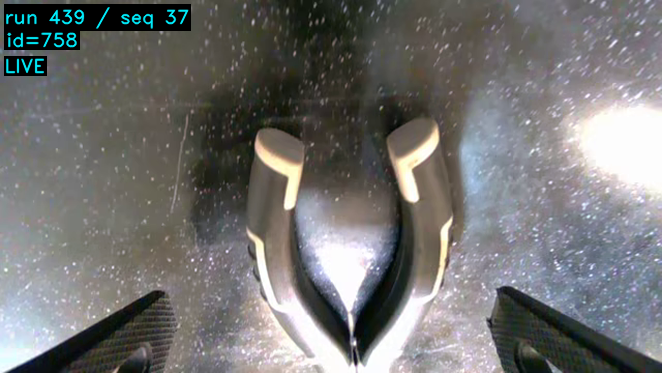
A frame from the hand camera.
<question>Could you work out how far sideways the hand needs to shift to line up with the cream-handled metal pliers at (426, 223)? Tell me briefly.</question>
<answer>26 mm right, more or less.</answer>
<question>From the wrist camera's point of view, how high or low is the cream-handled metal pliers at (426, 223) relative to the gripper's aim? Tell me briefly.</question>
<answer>Go 28 mm up.</answer>
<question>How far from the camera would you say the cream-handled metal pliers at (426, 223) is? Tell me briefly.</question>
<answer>86 mm.</answer>
